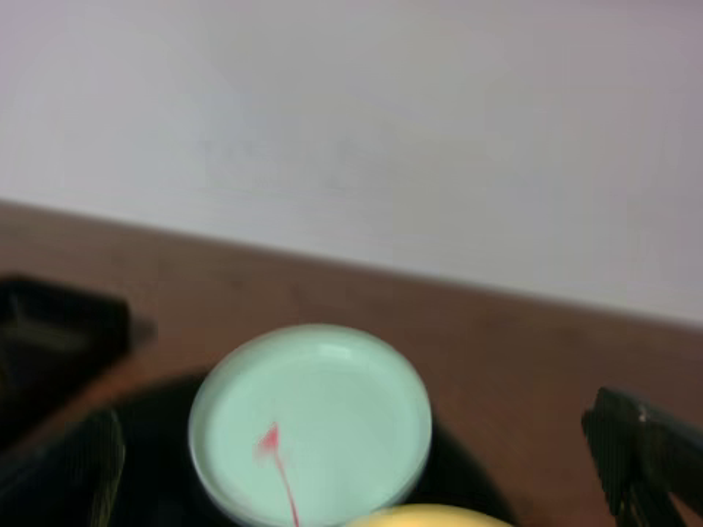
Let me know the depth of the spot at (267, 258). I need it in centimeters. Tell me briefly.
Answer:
The camera is 66.0 centimetres from the spot at (267, 258).
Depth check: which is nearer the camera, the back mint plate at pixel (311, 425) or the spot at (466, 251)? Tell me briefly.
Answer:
The nearer one is the back mint plate at pixel (311, 425).
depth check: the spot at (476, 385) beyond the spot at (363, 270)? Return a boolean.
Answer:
False
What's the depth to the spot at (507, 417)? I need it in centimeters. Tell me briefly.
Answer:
Roughly 41.7 centimetres.
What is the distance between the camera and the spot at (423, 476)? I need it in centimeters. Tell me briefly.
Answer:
The camera is 34.5 centimetres from the spot at (423, 476).
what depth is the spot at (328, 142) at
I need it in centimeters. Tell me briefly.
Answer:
Looks like 59.5 centimetres.
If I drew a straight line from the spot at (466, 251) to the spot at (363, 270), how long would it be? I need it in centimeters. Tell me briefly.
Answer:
Looks like 13.8 centimetres.
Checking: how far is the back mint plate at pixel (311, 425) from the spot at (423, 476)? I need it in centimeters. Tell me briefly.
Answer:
My estimate is 9.5 centimetres.
